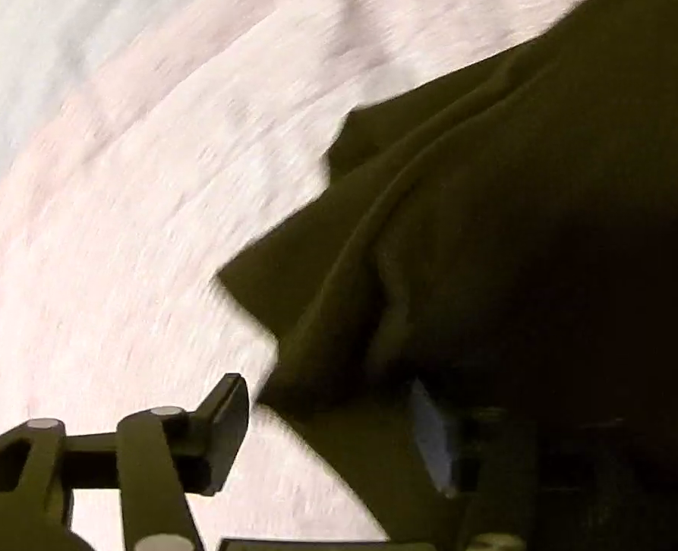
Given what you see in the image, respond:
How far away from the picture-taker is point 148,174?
0.23 m

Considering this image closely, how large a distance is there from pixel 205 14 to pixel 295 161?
9.7 centimetres

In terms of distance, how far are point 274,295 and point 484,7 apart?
150 mm

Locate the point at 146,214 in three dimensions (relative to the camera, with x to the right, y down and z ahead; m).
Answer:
(-0.082, -0.026, 0.231)

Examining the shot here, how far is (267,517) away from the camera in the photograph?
7.64 inches

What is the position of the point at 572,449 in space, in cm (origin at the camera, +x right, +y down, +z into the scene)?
(3.8, 2.9, 8.3)

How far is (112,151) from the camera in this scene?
0.794ft

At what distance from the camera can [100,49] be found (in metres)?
0.26

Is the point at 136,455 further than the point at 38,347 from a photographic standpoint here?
No

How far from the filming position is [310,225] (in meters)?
0.19

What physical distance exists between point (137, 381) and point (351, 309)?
102 mm

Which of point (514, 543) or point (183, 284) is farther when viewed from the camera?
point (183, 284)

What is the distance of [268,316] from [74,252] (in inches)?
4.25

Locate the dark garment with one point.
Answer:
(648, 189)

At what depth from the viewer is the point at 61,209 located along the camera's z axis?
243mm

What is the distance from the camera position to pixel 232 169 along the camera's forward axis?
22.5 centimetres

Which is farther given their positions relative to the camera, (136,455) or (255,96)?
(255,96)

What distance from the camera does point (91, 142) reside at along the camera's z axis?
0.25 meters
